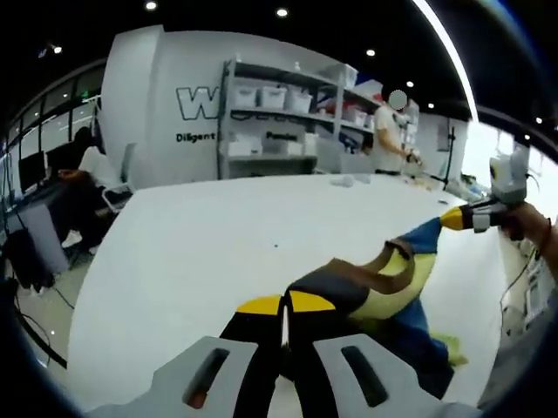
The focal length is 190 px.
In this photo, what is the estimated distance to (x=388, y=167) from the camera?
1.554 metres

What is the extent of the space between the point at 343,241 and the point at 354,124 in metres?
2.583

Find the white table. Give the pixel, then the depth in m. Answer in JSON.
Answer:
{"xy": [200, 226], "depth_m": 0.479}

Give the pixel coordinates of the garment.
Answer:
[383, 279]

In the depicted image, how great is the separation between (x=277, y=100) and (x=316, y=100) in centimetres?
120.9

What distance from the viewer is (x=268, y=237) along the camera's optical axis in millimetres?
465

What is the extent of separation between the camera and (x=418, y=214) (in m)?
0.690

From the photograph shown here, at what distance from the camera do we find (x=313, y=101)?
2.690 metres

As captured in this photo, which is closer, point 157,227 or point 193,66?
point 157,227

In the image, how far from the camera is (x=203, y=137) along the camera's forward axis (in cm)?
216.2

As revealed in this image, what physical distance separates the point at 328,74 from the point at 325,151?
1.639 m

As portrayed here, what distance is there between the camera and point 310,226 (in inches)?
20.89

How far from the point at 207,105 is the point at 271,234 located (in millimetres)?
2295

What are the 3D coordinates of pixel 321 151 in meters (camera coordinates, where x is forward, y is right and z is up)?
(2.016, 0.436, 0.646)

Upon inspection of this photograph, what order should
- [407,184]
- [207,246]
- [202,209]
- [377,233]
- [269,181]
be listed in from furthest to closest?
1. [407,184]
2. [269,181]
3. [202,209]
4. [377,233]
5. [207,246]

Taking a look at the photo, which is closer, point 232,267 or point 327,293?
point 327,293

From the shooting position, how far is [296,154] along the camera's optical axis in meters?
2.310

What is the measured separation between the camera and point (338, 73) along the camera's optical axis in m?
2.171

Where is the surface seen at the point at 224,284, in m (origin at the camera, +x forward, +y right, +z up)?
(0.305, -0.106, -0.138)
